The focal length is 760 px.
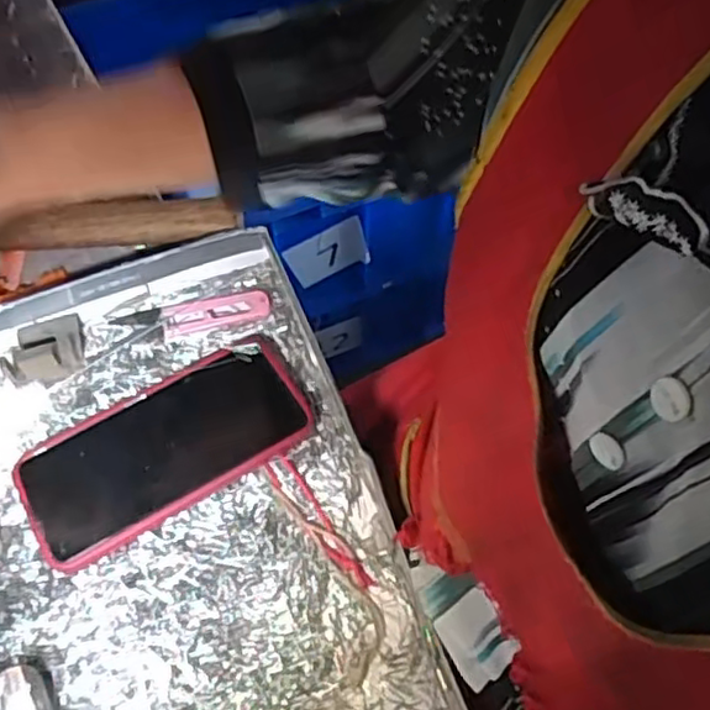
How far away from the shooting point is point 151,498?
58.1 centimetres

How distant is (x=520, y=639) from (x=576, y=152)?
0.210 meters

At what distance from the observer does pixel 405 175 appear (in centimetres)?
40.9

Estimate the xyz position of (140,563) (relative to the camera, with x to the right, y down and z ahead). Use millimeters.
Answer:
(-115, 111, 413)

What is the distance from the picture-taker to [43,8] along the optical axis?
2.041 feet

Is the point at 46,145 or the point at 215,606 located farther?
the point at 215,606

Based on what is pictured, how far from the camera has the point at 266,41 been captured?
360 mm

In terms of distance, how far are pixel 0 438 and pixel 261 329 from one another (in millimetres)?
170

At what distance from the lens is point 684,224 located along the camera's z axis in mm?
191

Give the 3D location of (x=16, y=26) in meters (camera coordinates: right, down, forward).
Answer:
(-0.281, -0.273, 0.617)

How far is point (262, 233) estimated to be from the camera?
49.4 centimetres

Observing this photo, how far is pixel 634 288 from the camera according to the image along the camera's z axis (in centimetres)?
22.1

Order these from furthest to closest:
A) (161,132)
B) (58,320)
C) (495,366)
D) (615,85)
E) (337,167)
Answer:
(58,320) > (337,167) > (161,132) > (495,366) > (615,85)

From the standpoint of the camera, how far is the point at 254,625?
0.409 meters

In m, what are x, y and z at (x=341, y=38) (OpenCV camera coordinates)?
(-0.007, -0.153, 0.361)

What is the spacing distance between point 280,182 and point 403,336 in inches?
33.16

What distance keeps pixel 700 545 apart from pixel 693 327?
6.2cm

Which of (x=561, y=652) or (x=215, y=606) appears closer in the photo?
(x=561, y=652)

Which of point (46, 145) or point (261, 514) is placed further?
point (261, 514)

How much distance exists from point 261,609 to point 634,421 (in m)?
0.253

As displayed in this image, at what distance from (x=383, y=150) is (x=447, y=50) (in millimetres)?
80

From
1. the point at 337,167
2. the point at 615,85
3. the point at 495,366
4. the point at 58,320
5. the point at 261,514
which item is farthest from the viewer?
the point at 58,320

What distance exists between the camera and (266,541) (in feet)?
1.411
